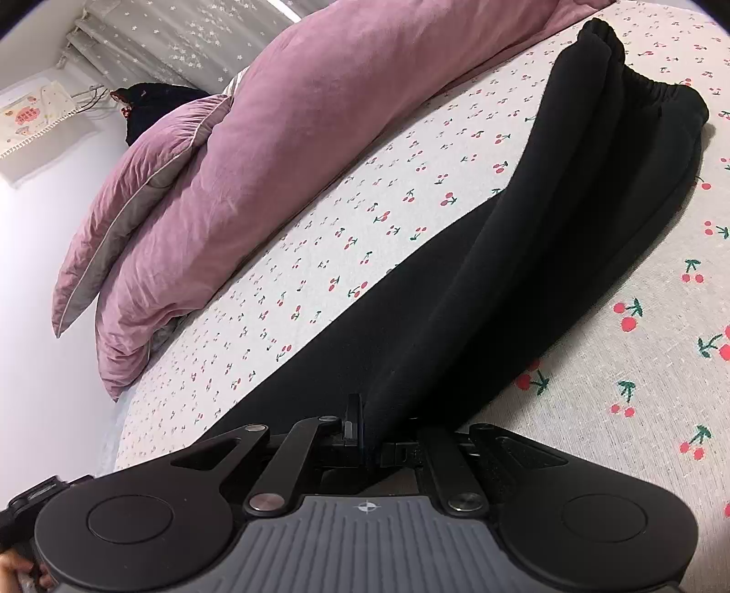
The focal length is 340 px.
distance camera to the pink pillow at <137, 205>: 0.461m
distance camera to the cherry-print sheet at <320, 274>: 0.282m
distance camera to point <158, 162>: 0.405m
